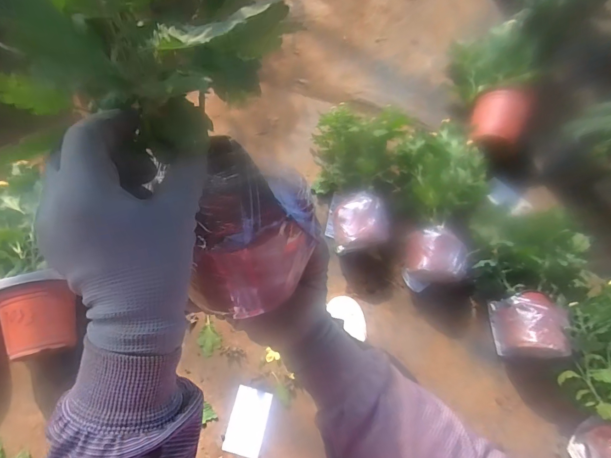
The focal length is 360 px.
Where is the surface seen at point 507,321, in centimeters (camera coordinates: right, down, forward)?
(45.1, 21.2, 85.5)

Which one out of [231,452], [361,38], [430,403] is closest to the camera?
[430,403]

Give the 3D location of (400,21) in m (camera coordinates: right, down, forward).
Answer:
(0.329, -0.732, 1.354)

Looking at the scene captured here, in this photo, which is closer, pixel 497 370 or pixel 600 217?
pixel 497 370

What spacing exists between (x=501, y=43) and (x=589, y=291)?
2.291 ft

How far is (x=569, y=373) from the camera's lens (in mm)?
770

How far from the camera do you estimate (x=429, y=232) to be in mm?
875

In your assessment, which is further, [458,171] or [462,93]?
[462,93]

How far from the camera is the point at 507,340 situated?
852 mm

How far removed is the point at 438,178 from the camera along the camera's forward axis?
922 millimetres

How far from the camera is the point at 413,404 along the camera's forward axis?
1.042 feet

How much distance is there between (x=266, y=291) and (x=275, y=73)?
1.128m

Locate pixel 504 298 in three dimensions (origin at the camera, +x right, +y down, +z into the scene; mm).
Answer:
(454, 163, 877)

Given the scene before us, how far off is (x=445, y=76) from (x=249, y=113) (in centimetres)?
64.2

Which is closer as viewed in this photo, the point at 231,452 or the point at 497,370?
the point at 231,452

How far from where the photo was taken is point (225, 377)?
31.28 inches

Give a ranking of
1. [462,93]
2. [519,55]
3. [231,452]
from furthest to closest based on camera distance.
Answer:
[462,93] → [519,55] → [231,452]

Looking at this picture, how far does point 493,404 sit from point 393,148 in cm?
66.5

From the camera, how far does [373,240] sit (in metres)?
0.883

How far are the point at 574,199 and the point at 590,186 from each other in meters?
0.110

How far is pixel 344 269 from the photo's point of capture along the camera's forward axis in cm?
89.2

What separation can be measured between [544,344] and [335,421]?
664 mm

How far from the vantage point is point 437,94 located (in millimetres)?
1215
